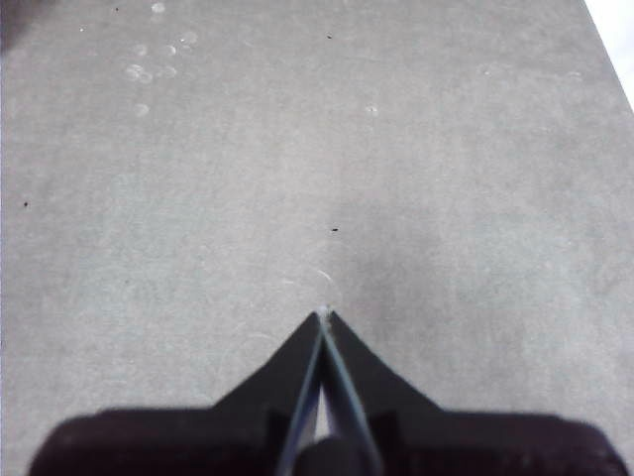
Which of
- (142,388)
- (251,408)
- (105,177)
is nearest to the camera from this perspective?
(251,408)

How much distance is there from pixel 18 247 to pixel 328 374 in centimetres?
32.1

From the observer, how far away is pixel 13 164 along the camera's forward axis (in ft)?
1.190

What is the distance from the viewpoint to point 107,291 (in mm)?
332

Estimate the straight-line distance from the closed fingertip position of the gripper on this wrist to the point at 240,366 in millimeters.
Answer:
213

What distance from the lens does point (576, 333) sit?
0.390 m

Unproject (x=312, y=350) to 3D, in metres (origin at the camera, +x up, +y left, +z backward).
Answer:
(-0.026, 0.003, -0.103)

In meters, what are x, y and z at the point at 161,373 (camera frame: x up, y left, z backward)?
(-0.096, 0.114, -0.314)

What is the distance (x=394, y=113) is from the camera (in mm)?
469

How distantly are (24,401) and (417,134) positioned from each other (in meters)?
0.399

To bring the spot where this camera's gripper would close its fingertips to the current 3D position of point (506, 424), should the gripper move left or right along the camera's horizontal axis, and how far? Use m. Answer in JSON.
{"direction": "right", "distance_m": 0.023}

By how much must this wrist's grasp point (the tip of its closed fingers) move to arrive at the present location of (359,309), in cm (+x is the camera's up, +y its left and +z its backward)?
(-3.4, -2.8, -23.0)

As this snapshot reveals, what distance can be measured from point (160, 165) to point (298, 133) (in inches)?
5.14

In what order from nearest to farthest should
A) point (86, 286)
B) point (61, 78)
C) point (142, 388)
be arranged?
point (142, 388)
point (86, 286)
point (61, 78)

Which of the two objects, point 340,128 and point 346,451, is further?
point 340,128

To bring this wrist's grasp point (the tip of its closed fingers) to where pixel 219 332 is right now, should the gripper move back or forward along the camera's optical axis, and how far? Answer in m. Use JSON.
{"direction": "forward", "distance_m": 0.200}

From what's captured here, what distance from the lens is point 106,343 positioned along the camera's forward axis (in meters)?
0.316

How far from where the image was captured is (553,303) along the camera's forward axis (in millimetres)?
399

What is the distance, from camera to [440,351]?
36.0 cm

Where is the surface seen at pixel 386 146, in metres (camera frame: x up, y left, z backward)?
(0.090, -0.062, -0.447)

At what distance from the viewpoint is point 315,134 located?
436 mm

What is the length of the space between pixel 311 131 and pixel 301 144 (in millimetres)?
20

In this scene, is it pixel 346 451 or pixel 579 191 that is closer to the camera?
pixel 346 451

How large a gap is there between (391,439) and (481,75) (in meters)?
0.538

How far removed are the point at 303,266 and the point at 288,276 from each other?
16 millimetres

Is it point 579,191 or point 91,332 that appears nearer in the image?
point 91,332

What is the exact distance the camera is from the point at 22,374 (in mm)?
297
